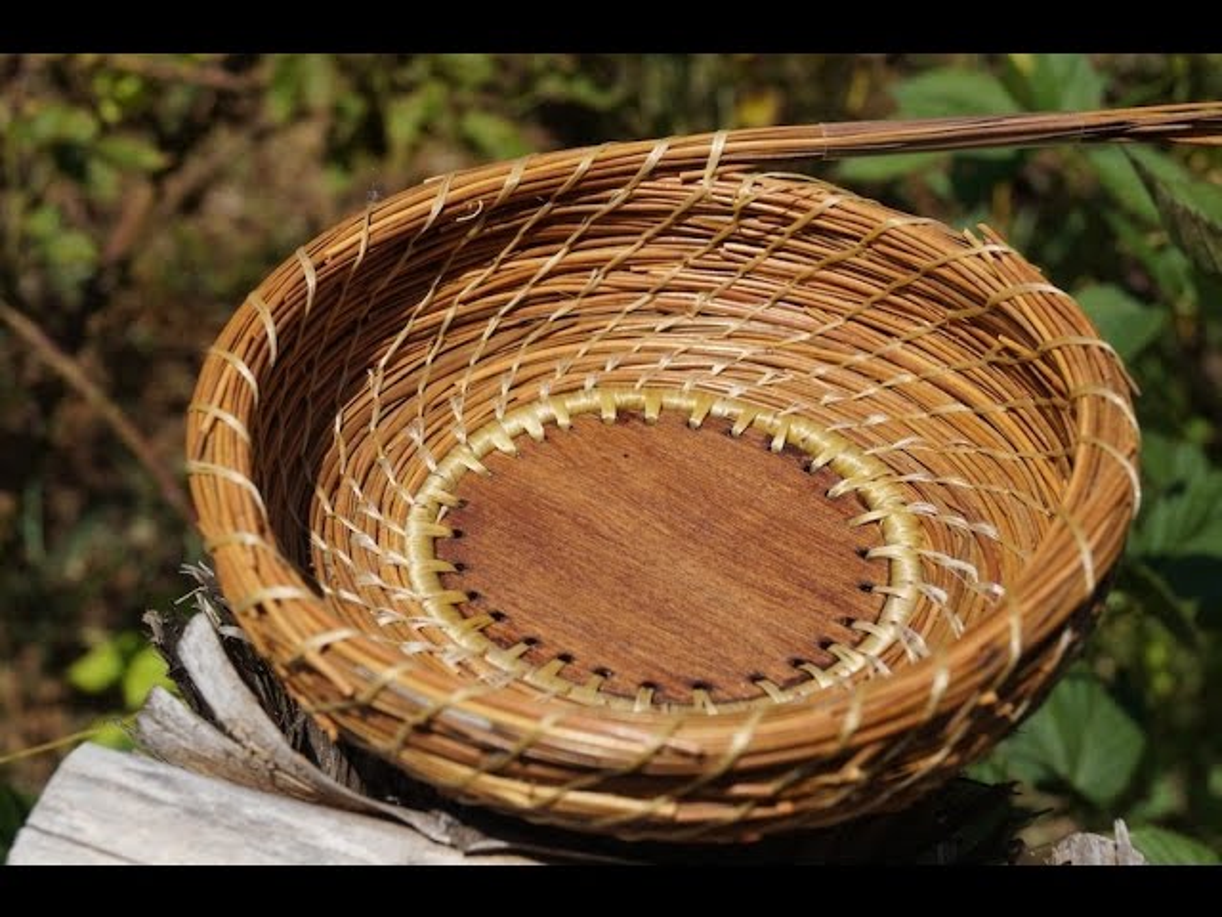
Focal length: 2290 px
Q: Would you say the round wood disc or the basket rim is farther from the camera?
A: The round wood disc is more distant.
Q: Give the true size of the round wood disc along its longest axis.
A: It's 8.6 centimetres long.
Q: What size is the basket rim along its longest edge?
A: It measures roughly 15.4 centimetres.
Q: Can you estimate how wide the coiled basket at (669,480) actually is?
A: 18.3 centimetres, roughly.
Q: Would you say the green leaf at (1077,742) or the coiled basket at (669,480) is farther from the camera?
A: I'd go with the green leaf.
Q: I'm about to grab the green leaf at (1077,742). How wide is it?
A: 3.3 centimetres wide.
